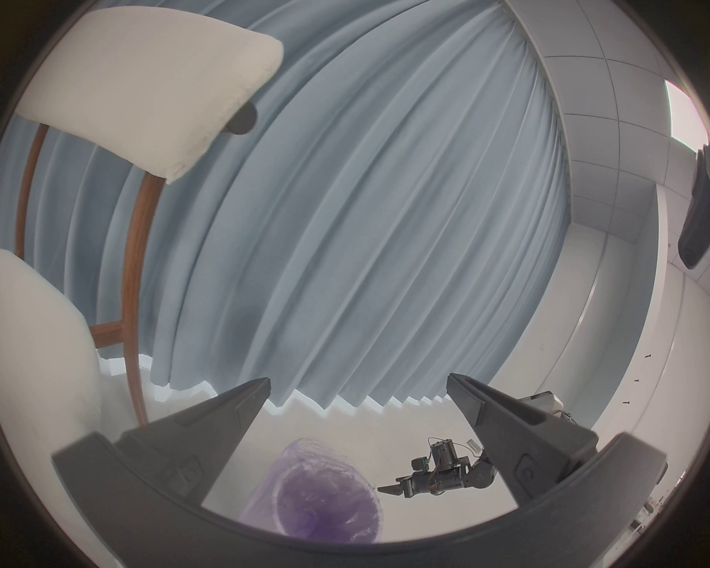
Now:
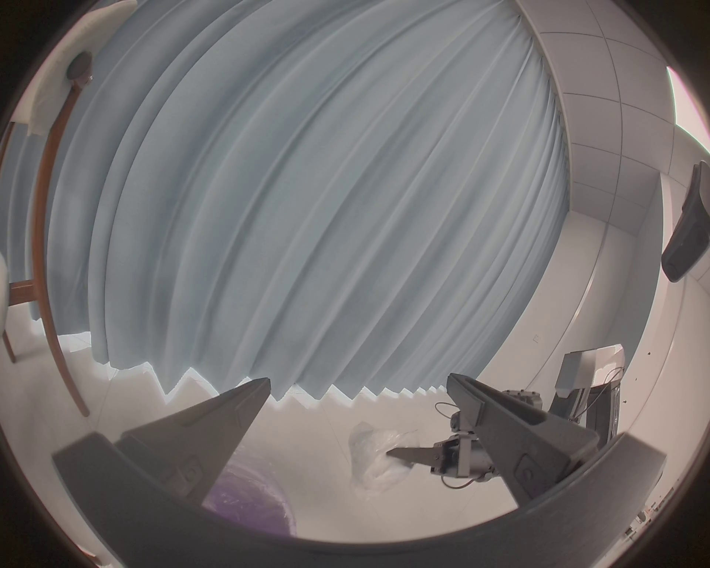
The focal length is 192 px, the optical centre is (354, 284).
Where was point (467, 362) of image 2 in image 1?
[478, 372]
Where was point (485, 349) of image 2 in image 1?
[496, 357]
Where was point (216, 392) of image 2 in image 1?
hidden
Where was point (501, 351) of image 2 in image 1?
[510, 358]
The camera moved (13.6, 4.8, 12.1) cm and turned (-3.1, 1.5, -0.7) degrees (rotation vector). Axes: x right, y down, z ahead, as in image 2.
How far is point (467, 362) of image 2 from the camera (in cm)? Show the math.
Match in image 1: (478, 372)
Lens distortion: too large to triangulate
Depth ≈ 144.7 cm
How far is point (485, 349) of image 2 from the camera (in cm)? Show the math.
Match in image 1: (496, 357)
Lens distortion: too large to triangulate
Depth ≈ 152.3 cm
